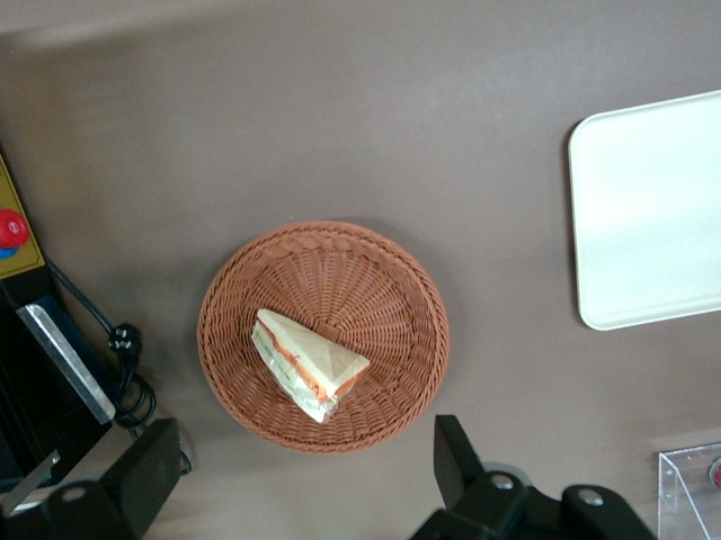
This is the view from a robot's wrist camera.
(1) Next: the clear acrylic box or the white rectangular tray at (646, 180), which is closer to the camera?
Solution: white rectangular tray
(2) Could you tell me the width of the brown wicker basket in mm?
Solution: 291
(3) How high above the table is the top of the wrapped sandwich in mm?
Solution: 128
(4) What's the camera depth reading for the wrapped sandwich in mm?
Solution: 458
